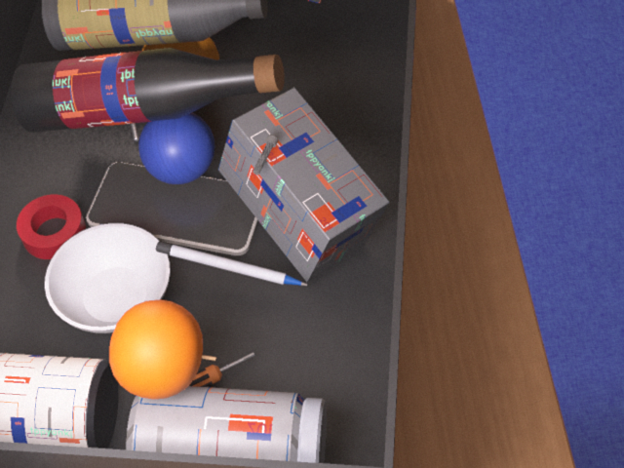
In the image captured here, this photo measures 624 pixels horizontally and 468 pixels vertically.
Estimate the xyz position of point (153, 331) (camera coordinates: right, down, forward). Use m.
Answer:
(-0.109, 0.067, 0.733)

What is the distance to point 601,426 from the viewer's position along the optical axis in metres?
1.56

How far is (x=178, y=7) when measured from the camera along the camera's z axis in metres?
0.91

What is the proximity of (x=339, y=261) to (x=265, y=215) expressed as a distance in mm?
77

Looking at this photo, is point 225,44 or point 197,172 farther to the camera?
point 225,44

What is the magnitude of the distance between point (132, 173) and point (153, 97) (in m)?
0.11

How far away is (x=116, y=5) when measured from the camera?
91.5 cm

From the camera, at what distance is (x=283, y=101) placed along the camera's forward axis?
0.87m

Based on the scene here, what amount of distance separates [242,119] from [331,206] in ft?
0.34

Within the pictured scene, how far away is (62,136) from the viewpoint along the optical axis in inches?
39.67

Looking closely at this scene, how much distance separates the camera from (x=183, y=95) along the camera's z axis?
0.88m

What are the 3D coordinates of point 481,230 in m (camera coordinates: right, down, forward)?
(0.148, -0.003, 0.929)

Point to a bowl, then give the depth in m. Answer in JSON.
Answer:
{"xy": [105, 276], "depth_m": 0.913}

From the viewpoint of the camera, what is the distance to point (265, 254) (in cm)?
92.2

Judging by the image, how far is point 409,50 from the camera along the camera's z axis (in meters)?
0.82

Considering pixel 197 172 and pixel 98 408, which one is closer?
pixel 98 408

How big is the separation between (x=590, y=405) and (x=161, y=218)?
88.6cm
